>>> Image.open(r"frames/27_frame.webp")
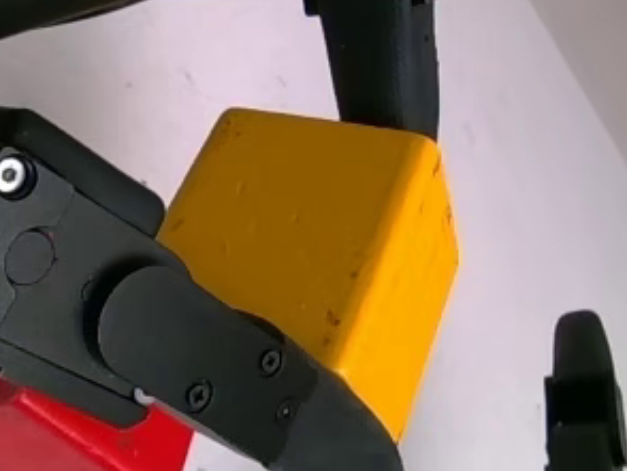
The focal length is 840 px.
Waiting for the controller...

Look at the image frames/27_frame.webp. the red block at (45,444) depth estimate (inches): 6.9
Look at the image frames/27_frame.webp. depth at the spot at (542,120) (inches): 22.5
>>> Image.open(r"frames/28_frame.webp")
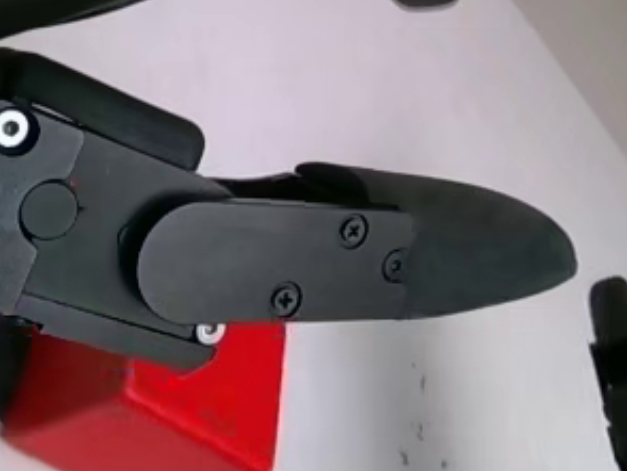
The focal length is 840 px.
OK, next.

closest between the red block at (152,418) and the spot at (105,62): red block at (152,418)
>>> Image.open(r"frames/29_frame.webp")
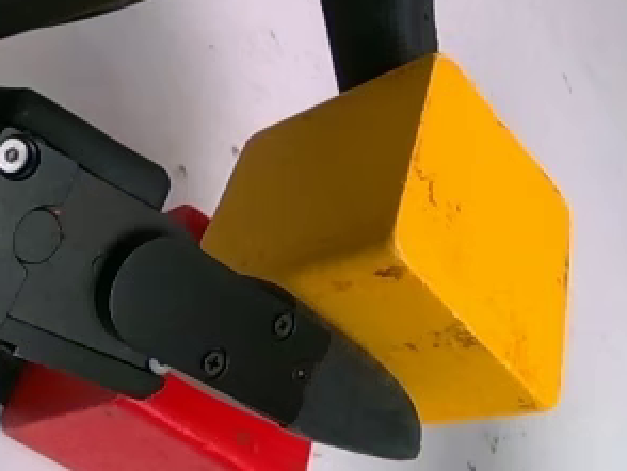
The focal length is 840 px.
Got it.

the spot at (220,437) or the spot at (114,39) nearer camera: spot at (220,437)
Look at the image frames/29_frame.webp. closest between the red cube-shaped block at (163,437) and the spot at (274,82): red cube-shaped block at (163,437)
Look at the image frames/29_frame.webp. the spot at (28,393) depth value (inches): 6.8
